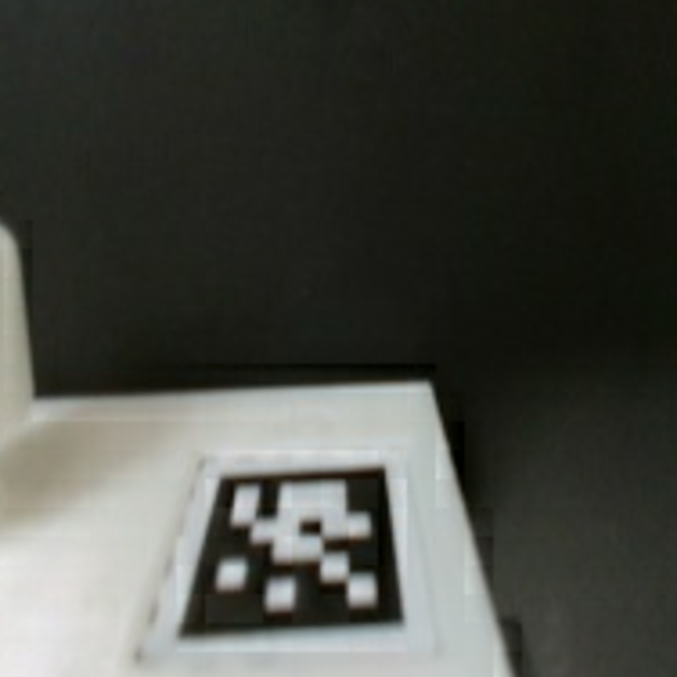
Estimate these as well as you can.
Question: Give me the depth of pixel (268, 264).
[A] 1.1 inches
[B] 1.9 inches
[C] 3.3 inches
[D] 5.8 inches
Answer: [C]

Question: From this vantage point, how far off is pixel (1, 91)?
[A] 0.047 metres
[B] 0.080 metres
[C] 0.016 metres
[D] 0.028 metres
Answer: [B]

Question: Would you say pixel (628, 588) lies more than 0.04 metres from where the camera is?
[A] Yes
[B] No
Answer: [A]

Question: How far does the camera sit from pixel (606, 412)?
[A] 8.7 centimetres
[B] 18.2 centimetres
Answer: [A]

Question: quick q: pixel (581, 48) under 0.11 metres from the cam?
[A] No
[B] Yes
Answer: [B]

